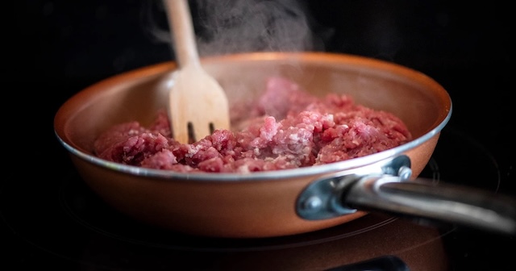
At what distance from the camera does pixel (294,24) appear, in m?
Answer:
I'd estimate 0.854 metres.
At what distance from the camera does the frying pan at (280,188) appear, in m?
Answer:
I'd estimate 0.511 metres.
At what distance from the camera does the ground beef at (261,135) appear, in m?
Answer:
I'd estimate 0.600 metres.
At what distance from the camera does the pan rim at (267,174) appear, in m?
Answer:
I'd estimate 0.502 metres.
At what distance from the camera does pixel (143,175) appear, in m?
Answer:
I'd estimate 0.519 metres.
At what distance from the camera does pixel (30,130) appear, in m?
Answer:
I'd estimate 0.825 metres.
